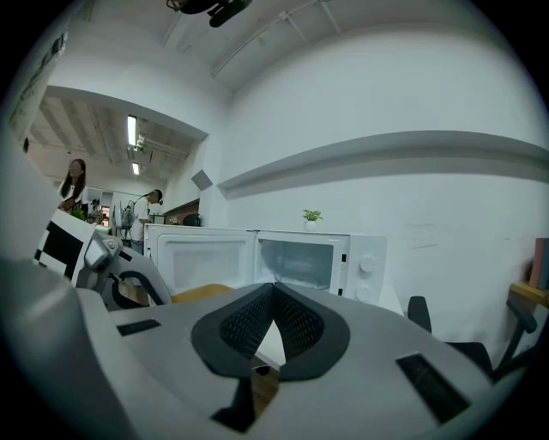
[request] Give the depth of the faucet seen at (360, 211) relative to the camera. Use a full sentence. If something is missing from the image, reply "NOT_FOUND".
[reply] NOT_FOUND
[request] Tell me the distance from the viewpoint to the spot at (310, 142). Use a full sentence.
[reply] In this image, the depth of the spot at (310, 142) is roughly 68.4 centimeters.
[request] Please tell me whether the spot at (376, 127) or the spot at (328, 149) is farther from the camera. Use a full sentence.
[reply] Of the spot at (376, 127) and the spot at (328, 149), the one sitting further away is the spot at (328, 149).
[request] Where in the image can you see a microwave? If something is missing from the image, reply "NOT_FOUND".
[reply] (300, 257)
